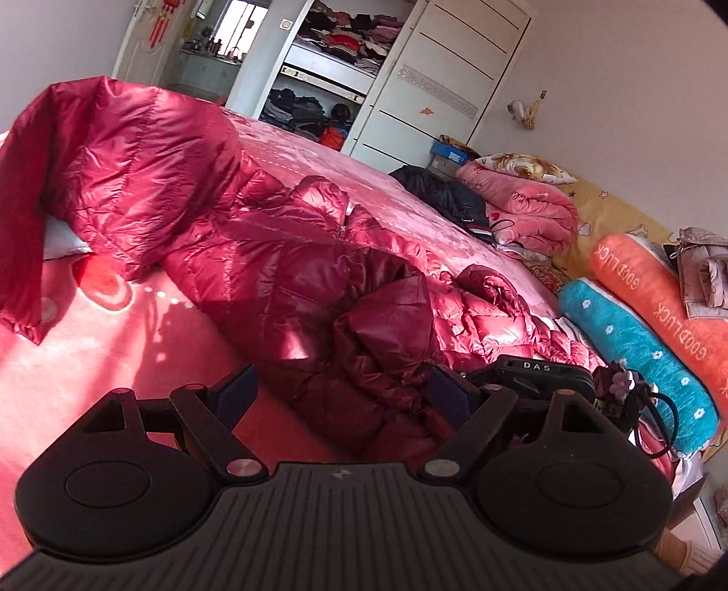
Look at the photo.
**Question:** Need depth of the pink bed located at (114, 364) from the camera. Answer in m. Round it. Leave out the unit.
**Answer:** 0.20

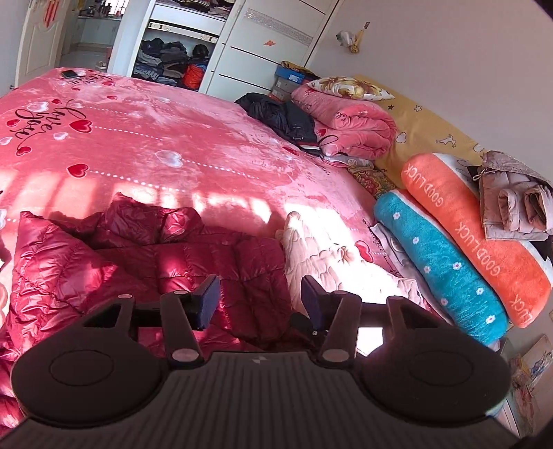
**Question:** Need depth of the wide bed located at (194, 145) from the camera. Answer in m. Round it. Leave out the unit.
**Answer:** 0.77

